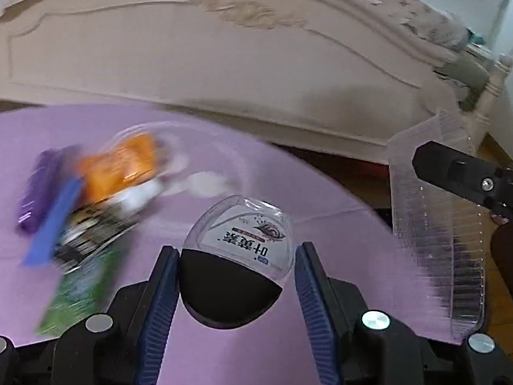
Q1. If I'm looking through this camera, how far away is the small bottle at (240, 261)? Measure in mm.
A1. It's roughly 117 millimeters from the lens.

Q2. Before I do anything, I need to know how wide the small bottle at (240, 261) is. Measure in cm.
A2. Around 3.7 centimeters across.

